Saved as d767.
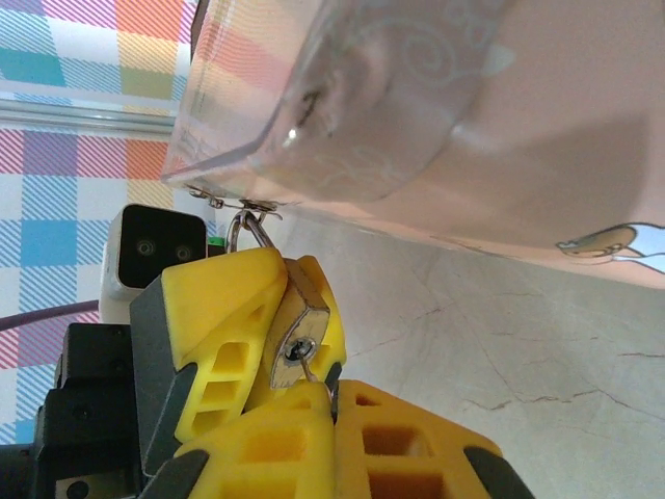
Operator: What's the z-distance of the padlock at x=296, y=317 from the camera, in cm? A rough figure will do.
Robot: 11 centimeters.
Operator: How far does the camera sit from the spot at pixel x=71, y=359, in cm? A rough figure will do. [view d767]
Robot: 14 centimeters.
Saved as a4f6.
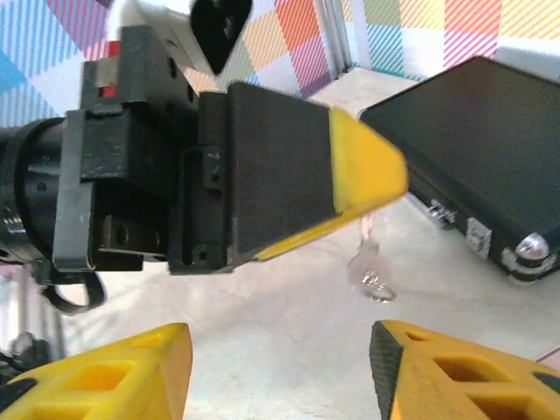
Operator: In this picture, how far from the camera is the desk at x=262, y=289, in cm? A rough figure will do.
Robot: 42 centimeters.
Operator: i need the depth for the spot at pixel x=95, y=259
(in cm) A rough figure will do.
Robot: 8 centimeters.
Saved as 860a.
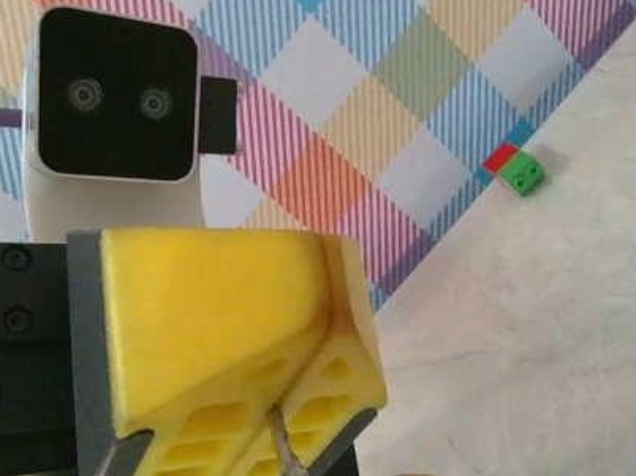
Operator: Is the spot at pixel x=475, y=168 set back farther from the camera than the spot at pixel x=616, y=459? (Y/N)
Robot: Y.
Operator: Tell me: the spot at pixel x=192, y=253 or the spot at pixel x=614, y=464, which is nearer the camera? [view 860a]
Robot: The spot at pixel x=192, y=253.
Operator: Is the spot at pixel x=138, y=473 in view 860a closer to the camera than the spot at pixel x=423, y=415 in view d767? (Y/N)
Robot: N.
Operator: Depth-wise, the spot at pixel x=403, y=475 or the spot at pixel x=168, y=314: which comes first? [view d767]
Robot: The spot at pixel x=403, y=475.
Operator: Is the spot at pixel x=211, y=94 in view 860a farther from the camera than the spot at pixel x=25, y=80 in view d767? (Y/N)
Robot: N.
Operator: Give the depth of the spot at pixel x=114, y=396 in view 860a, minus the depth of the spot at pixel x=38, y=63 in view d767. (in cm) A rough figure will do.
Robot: -57 centimeters.
